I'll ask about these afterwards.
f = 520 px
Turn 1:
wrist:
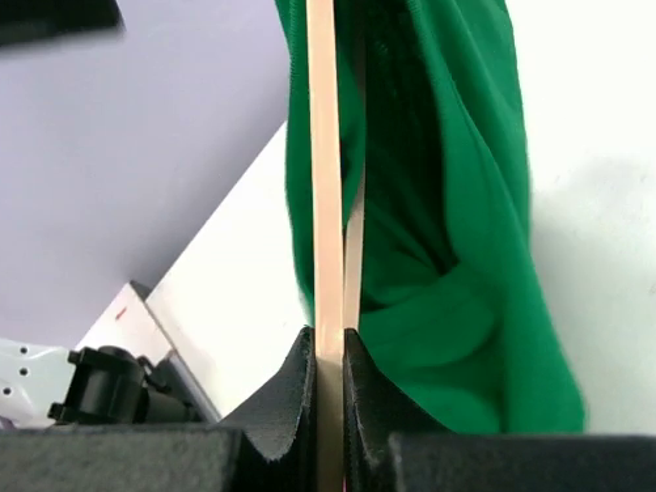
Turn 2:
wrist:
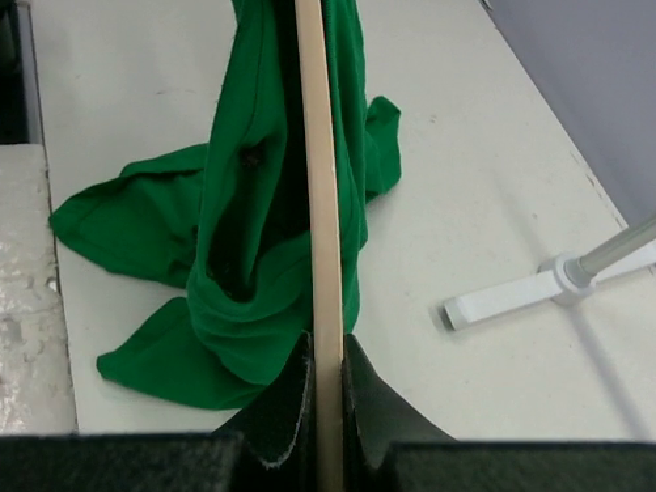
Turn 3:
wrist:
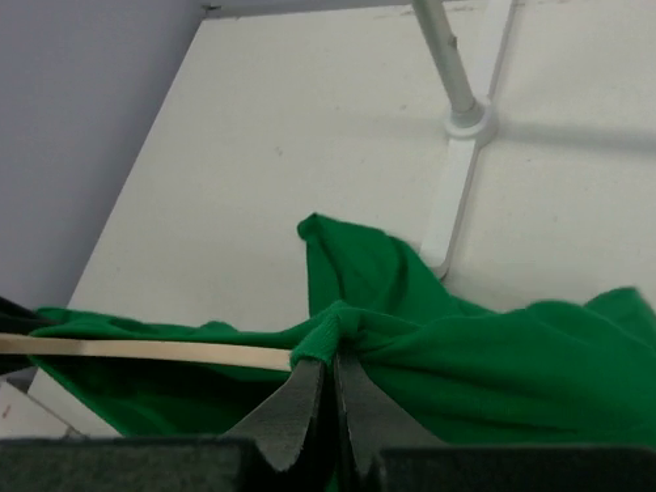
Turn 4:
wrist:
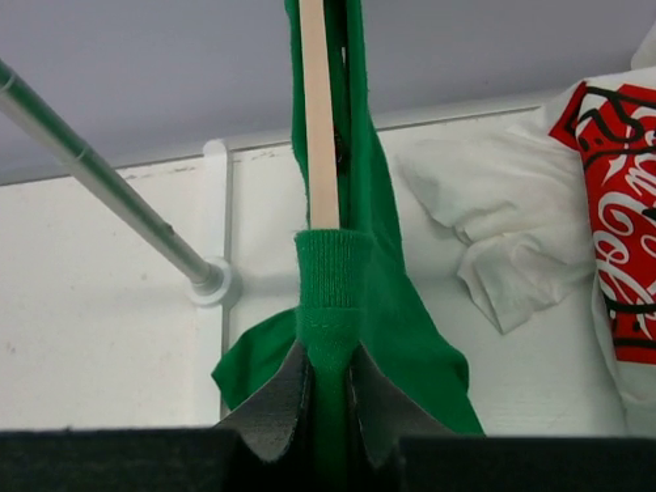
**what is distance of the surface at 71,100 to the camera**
63.6 cm

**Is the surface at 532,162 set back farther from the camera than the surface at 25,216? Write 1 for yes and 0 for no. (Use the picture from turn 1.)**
0

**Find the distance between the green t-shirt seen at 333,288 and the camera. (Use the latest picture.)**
11.2 cm

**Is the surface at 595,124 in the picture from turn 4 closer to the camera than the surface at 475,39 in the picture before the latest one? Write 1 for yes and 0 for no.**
1

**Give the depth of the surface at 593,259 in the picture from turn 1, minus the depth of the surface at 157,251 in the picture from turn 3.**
-38.5 cm

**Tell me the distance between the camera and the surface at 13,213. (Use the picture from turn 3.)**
78.3 cm

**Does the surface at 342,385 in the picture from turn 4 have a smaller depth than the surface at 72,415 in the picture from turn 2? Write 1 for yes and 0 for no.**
1

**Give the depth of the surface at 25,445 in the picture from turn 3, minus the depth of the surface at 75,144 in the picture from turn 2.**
-45.9 cm

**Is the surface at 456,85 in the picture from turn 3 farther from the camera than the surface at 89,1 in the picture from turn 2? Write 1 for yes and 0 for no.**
0

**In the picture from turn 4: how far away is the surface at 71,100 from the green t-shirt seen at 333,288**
63.8 cm

